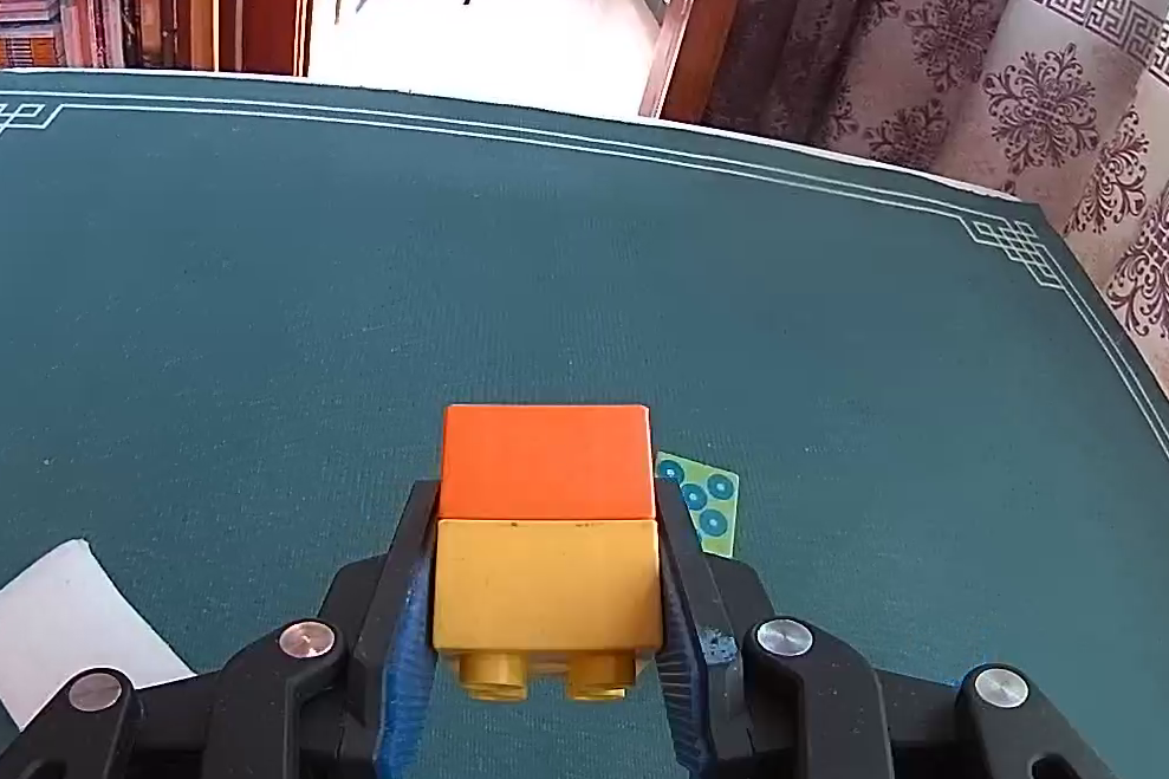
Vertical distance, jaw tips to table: 0.081 meters
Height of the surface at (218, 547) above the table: 0.000 meters
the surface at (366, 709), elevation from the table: 0.112 meters
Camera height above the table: 0.193 meters
